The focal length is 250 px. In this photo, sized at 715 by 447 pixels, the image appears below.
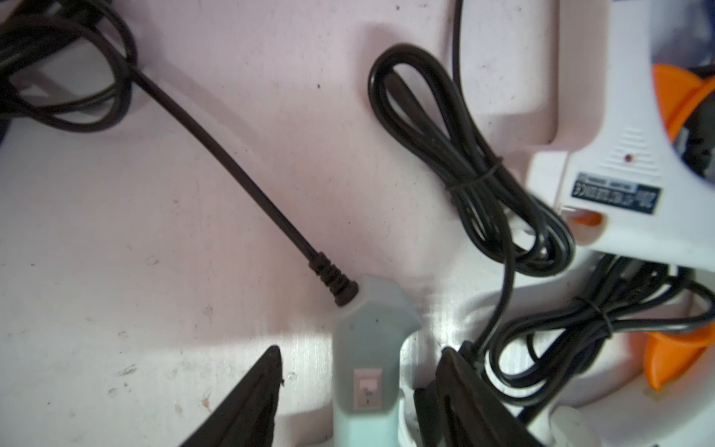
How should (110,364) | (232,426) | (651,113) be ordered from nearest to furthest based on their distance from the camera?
(232,426)
(651,113)
(110,364)

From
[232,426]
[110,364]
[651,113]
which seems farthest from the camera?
[110,364]

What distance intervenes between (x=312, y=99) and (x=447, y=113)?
0.051m

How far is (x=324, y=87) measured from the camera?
0.096 meters

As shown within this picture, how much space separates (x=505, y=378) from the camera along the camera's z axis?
10.9cm

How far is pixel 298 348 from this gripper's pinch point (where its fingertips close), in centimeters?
3.2

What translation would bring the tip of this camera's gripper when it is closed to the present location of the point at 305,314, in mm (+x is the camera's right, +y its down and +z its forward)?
(-23, -11, 15)

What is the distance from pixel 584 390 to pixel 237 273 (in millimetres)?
177

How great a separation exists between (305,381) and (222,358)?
3.8cm

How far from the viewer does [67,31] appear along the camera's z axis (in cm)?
8.4

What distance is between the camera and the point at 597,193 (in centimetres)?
8.7

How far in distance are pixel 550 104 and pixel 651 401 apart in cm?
13.5

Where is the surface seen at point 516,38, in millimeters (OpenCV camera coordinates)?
(62, -67, 99)

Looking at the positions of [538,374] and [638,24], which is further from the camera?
[538,374]

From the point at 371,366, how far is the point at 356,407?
1.6 cm

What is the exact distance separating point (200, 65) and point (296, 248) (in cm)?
7.4

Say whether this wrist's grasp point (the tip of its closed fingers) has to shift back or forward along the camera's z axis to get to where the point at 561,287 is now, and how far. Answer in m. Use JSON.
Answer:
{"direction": "forward", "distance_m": 0.022}

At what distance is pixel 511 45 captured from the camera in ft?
0.324

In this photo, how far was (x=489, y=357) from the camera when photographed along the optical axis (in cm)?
11.0

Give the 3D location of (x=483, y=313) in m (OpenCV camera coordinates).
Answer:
(0.058, 0.041, 0.116)

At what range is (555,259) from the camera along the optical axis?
91mm

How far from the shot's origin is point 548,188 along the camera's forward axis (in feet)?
0.293

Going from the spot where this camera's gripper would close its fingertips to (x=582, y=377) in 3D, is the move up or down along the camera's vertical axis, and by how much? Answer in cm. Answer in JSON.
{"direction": "down", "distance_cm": 2.4}

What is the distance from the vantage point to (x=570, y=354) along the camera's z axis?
0.345ft

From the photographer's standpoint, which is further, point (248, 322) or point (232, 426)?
point (248, 322)

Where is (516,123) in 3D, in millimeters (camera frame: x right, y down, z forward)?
(65, -37, 103)

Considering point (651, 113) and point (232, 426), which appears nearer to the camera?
point (232, 426)
